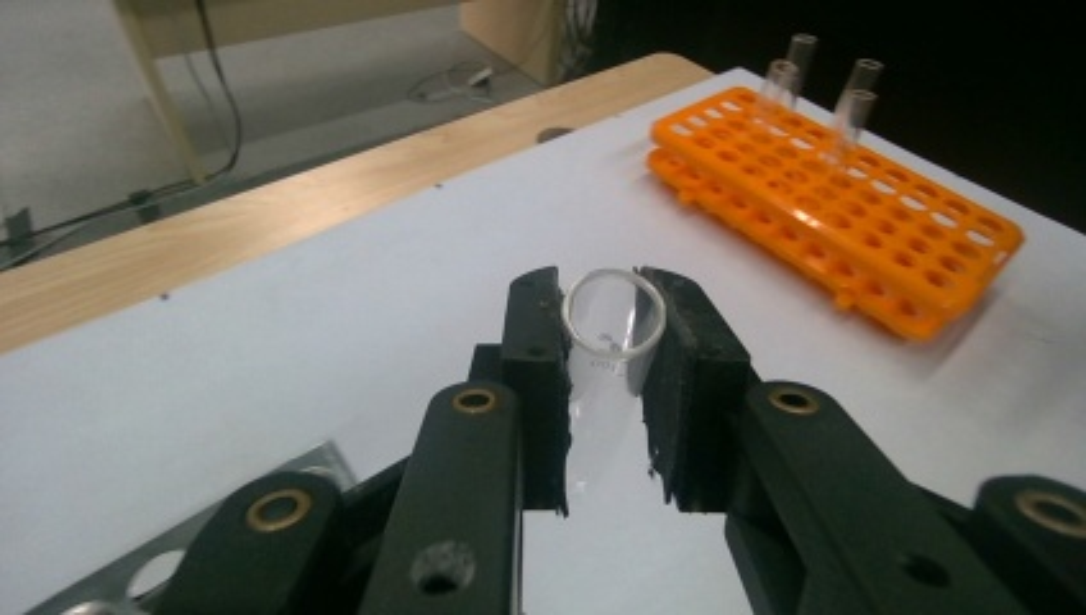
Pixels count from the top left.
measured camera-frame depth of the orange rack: 0.357 m
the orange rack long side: 0.242 m
